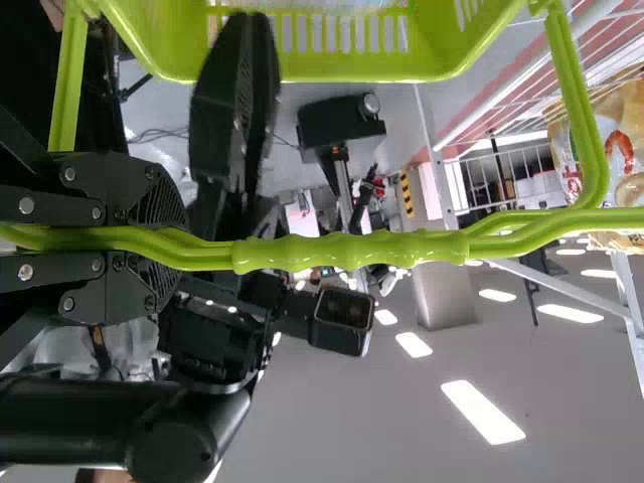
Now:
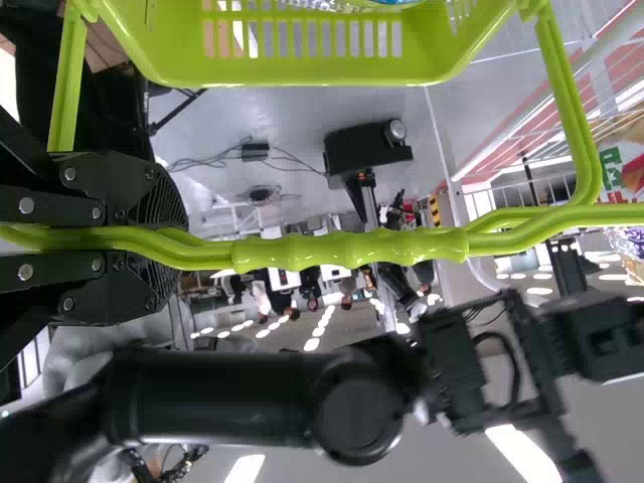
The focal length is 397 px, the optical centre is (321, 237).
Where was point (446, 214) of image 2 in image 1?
[416, 191]
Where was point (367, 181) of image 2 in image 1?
[340, 155]
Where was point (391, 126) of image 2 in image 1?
[365, 99]
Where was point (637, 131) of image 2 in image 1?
[605, 105]
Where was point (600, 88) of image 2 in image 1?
hidden
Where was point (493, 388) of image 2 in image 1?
[457, 357]
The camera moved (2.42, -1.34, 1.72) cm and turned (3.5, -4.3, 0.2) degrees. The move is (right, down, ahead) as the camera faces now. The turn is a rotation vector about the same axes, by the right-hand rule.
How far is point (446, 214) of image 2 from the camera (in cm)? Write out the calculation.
Same point in image 1: (416, 191)
Lens distortion: small
Without the rotation = (416, 191) rotated by (-3.5, 4.3, -0.2) degrees = (447, 214)
Shift in x = 447 - 446 = 1 px, too small to triangulate
Depth by eye: about 605.8 cm
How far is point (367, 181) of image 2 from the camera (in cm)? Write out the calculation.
Same point in image 1: (340, 155)
Lens distortion: small
Without the rotation = (340, 155) rotated by (-3.5, 4.3, -0.2) degrees = (369, 179)
Shift in x = 369 - 367 = 2 px, too small to triangulate
Depth by eye: about 286.8 cm
